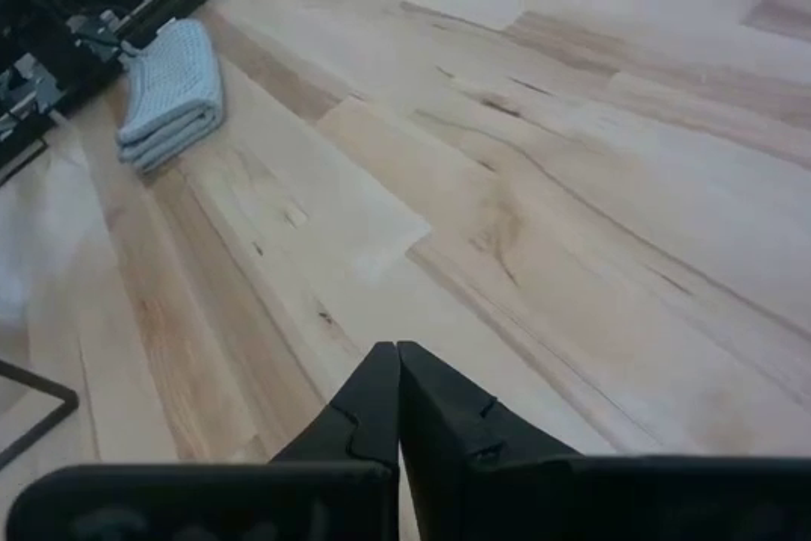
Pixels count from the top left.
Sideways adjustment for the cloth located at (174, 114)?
left 15.3 centimetres
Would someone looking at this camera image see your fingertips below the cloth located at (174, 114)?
yes
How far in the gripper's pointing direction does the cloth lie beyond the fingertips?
33.0 centimetres
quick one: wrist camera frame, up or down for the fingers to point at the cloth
up
